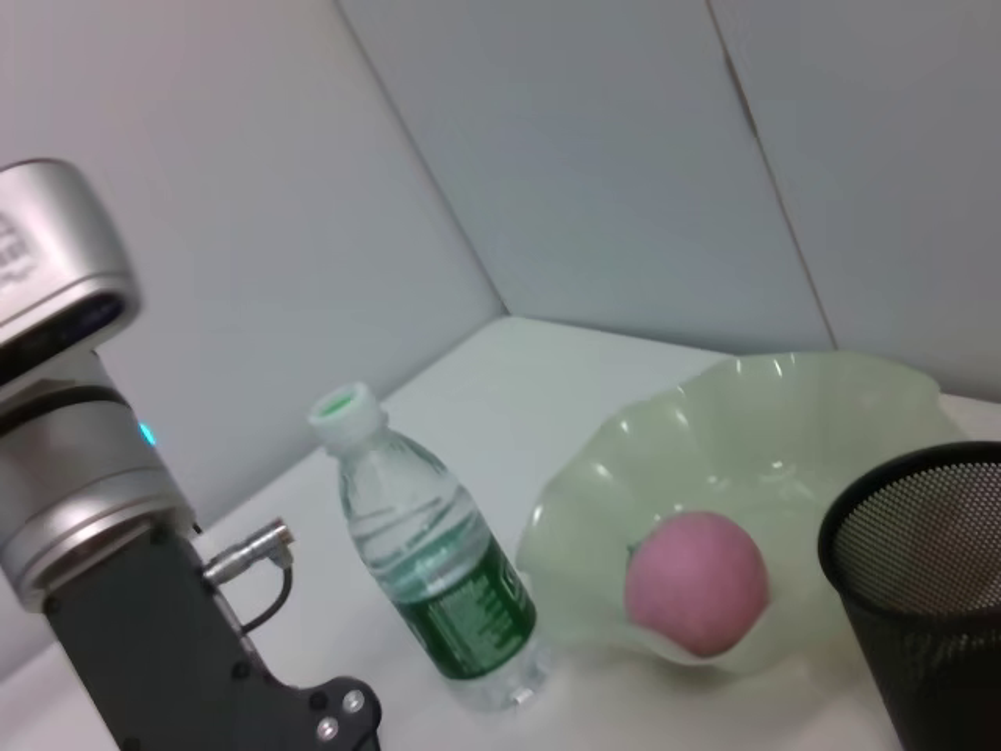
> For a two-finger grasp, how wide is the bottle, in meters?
0.058 meters.
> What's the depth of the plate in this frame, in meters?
0.517 meters.
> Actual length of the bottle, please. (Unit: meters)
0.182 meters.
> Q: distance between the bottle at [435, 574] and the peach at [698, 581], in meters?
0.119 meters.
